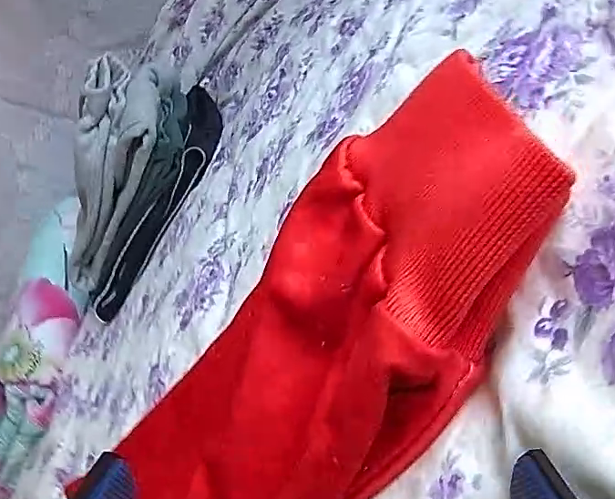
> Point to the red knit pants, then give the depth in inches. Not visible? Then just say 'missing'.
(322, 346), 6.3 inches
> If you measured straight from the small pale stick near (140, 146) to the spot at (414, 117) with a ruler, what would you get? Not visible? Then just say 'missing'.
missing
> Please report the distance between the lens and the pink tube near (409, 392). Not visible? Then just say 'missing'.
missing
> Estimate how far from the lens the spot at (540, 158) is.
4.7 inches.
